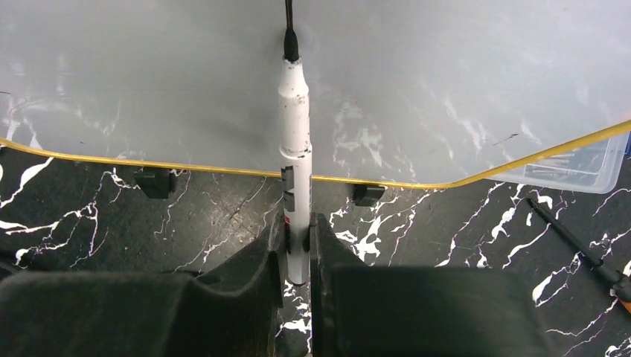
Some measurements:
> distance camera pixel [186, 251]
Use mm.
about 244 millimeters
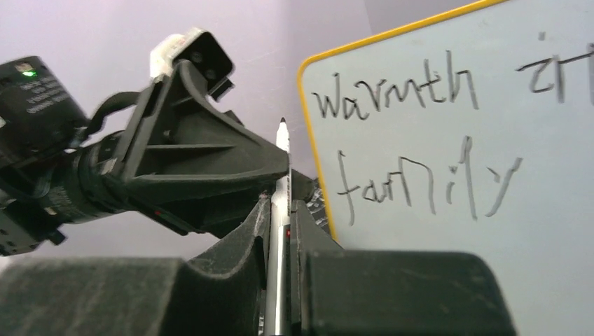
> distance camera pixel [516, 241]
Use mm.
about 281 millimeters
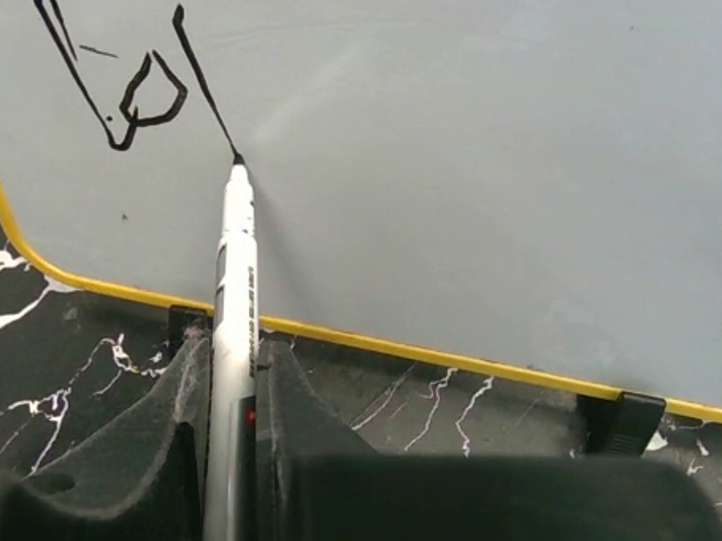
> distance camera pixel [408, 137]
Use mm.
about 183 millimeters
